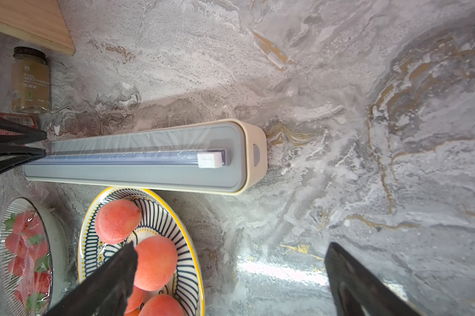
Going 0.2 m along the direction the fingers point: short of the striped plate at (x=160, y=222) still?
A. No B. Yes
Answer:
A.
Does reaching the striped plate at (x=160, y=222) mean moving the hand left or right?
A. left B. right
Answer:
A.
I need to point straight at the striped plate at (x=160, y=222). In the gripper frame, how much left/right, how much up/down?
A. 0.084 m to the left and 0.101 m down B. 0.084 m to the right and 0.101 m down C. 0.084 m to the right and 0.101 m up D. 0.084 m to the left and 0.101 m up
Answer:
A.
